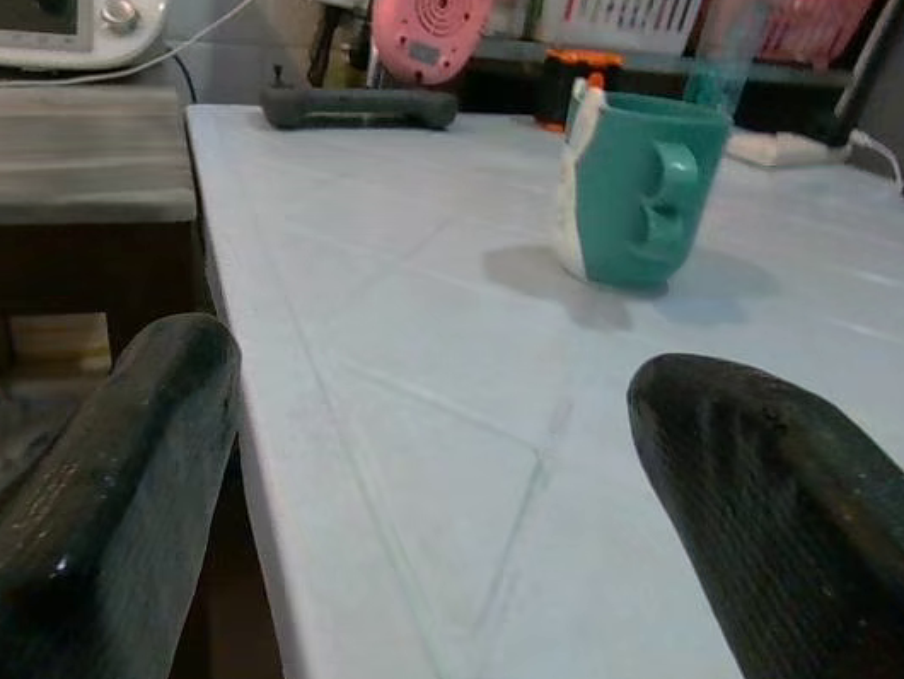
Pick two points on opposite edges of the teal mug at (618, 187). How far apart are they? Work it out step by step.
Physical span: about 7.1 cm
Edge pixels: (564, 176), (702, 205)
Span in pixels = sqrt((702 - 564)^2 + (205 - 176)^2) = 141 px
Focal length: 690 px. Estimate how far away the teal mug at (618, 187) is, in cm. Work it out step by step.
Depth = focal length * physical span / span in pixels = 690 * 7.1 / 141 = 34.7 cm
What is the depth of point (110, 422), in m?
0.069
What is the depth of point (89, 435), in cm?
6.8
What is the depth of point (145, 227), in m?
0.457
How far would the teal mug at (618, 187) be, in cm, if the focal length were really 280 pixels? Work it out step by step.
Depth = focal length * physical span / span in pixels = 280 * 7.1 / 141 = 14.1 cm
